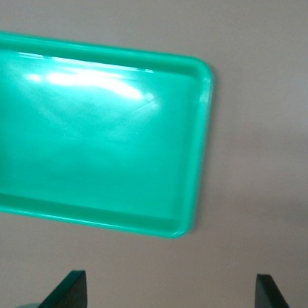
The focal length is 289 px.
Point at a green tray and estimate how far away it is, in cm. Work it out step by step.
Position in the image: (90, 142)
Endpoints: (64, 221), (88, 44)
Apparent span = √((88 − 64)² + (221 − 44)²) = 179 px
True span ≈ 24.7 cm
Depth = focal length × true span ÷ apparent span = 289 × 24.7 ÷ 179 = 39.9 cm
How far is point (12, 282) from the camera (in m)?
0.485
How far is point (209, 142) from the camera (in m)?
0.411
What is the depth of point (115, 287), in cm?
47.8
